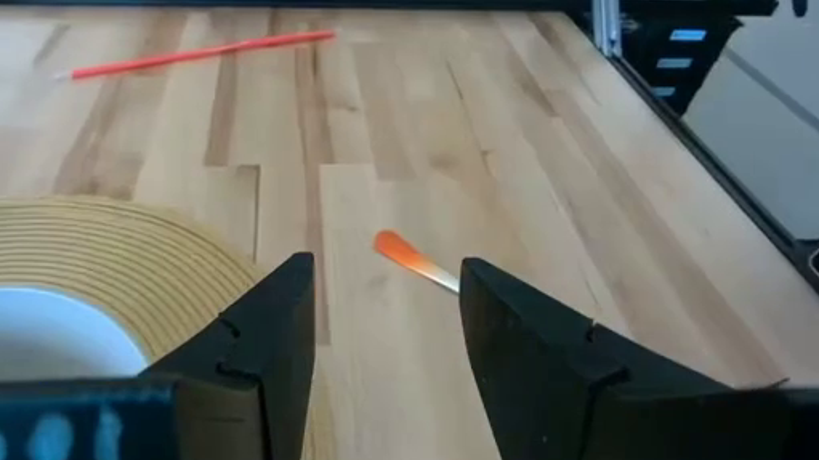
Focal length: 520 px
how far is the hand from the orange-handled spoon at [395, 247] at the finger tips
A. 0.97 m
B. 0.48 m
C. 0.24 m
D. 0.12 m
C
